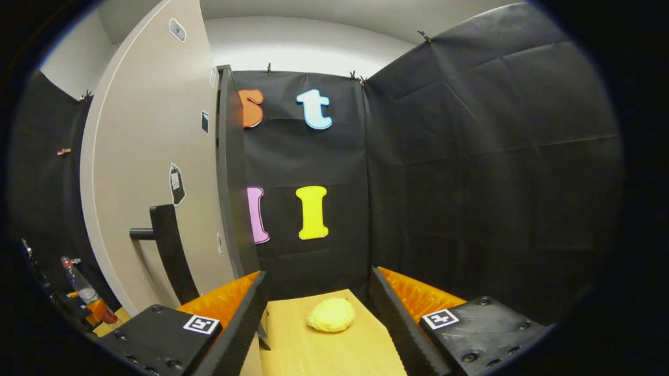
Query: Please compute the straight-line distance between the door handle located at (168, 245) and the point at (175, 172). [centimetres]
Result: 11.1 centimeters.
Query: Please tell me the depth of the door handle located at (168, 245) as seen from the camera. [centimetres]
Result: 8.4 centimeters.
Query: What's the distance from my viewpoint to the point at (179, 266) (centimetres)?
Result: 9.1 centimeters.
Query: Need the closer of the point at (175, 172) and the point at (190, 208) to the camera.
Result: The point at (175, 172).
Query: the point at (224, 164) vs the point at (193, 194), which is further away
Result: The point at (224, 164).
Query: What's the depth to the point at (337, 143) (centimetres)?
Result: 92.3 centimeters.
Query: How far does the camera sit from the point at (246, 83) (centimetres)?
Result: 77.1 centimeters.
